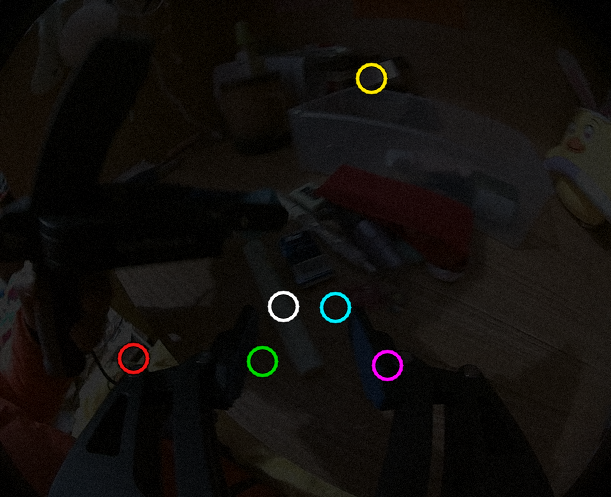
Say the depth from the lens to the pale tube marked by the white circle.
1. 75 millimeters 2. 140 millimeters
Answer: 2. 140 millimeters
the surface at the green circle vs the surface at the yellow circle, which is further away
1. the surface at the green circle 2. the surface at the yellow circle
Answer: 2. the surface at the yellow circle
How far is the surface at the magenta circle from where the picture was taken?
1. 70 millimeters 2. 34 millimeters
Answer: 1. 70 millimeters
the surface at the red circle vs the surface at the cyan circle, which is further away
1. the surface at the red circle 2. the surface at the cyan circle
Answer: 1. the surface at the red circle
